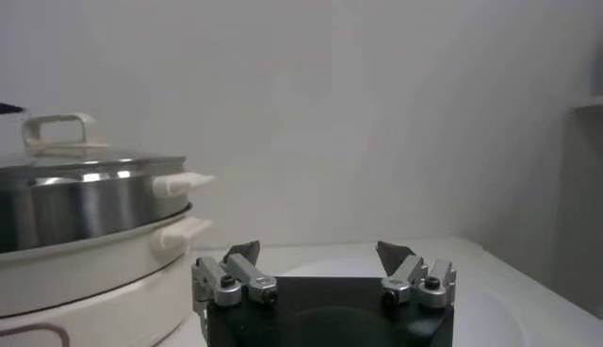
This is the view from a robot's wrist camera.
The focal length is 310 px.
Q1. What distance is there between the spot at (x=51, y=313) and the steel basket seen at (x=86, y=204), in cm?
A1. 10.4 cm or so.

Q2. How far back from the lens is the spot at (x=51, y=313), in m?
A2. That's 0.282 m.

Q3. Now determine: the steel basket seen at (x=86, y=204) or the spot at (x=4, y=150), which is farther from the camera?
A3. The spot at (x=4, y=150) sits farther back.

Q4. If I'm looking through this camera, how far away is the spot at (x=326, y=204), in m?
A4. 0.698 m or so.

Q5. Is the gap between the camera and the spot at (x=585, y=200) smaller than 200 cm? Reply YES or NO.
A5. YES

